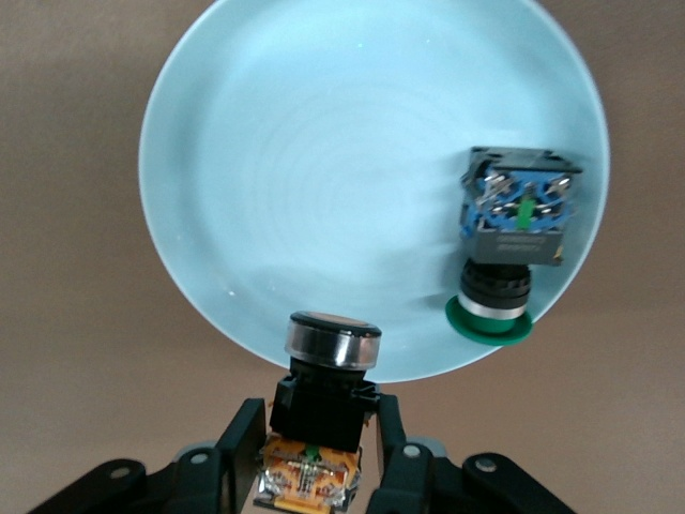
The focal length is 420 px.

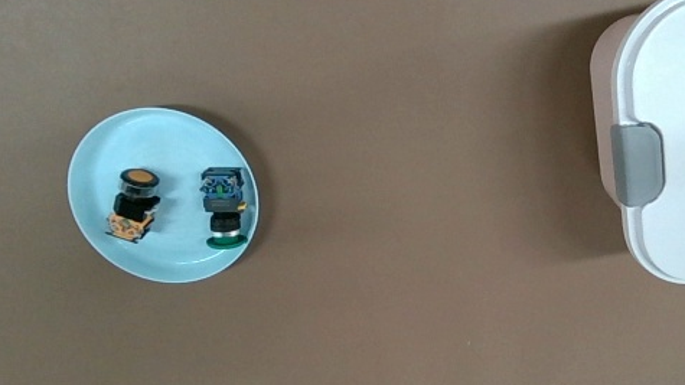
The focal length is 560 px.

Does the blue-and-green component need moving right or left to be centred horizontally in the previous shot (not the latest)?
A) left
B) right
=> A) left
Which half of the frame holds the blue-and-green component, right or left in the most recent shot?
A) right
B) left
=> B) left
